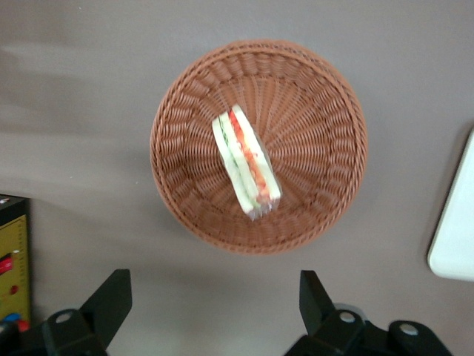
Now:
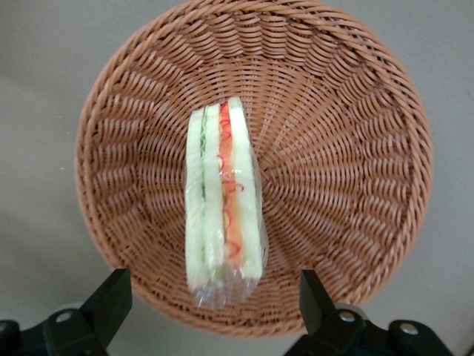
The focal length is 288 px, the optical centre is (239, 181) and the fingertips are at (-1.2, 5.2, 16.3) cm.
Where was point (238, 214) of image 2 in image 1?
[259, 168]
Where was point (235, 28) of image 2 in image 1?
[225, 66]
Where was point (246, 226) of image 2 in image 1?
[264, 172]
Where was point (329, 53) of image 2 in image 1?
[283, 65]
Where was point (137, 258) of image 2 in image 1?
[203, 222]
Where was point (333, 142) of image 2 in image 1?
[302, 113]
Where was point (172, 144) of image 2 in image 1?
[204, 145]
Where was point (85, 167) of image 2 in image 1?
[160, 172]
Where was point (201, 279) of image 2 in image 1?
[250, 206]
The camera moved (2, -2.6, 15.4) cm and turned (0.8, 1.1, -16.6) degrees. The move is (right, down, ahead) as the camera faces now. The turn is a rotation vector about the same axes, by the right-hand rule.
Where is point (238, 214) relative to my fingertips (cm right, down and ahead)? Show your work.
Same point in image 1: (259, 168)
Lens distortion: small
Corrected for the turn = (259, 168) rotated by (-0.8, -1.1, 16.6) degrees = (256, 177)
Disparity in y = 177 - 214 = -37 px
Pixels from centre = 177 - 181 = -4 px
Depth = (focal length * move down - pixels from centre * move ahead) / disparity = (288 * (-2.6) - (-4) * 15.4) / (-37) = (-748.8 - (-61.6)) / (-37) = -687.2 / (-37) = 18.6 cm
Right of the camera = (x - centre x) * depth / focal length = (238 - 239) * 18.6 / 288 = -0.1 cm
Down from the camera = (y - centre y) * depth / focal length = (214 - 181) * 18.6 / 288 = 2.1 cm
Offset = (right, down, depth) - fingertips = (-0.1, 2.1, 18.6) - (-1.2, 5.2, 16.3) = (1.1, -3.1, 2.3) cm
Between the fingers? no
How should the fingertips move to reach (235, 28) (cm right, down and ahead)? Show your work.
Same point in image 1: (225, 66)
Lens distortion: small
Corrected for the turn = (225, 66) rotated by (-0.8, -1.1, 16.6) degrees = (252, 71)
Disparity in y = 71 - 28 = 43 px
Pixels from centre = 71 - 181 = -110 px
Depth = (focal length * move down - pixels from centre * move ahead) / disparity = (288 * (-2.6) - (-110) * 15.4) / 43 = (-748.8 - (-1694)) / 43 = 945.2 / 43 = 22.0 cm
Right of the camera = (x - centre x) * depth / focal length = (235 - 239) * 22.0 / 288 = -0.3 cm
Down from the camera = (y - centre y) * depth / focal length = (28 - 181) * 22.0 / 288 = -11.7 cm
Offset = (right, down, depth) - fingertips = (-0.3, -11.7, 22.0) - (-1.2, 5.2, 16.3) = (0.9, -16.9, 5.7) cm
Between the fingers? no
